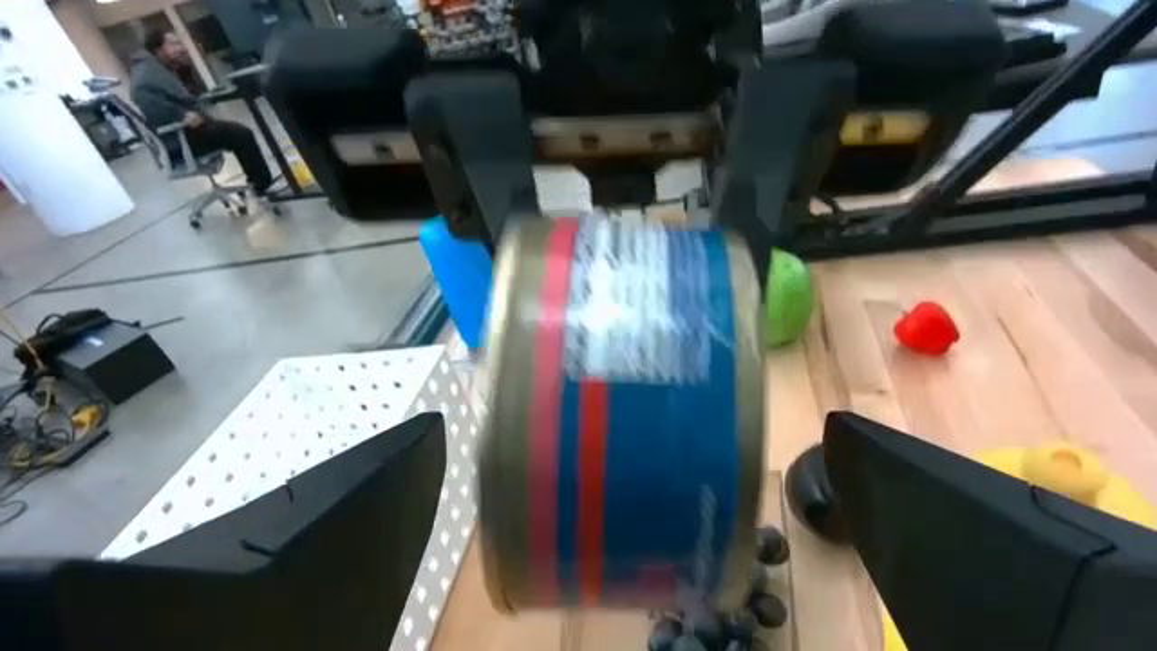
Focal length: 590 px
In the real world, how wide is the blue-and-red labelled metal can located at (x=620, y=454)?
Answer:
42 millimeters
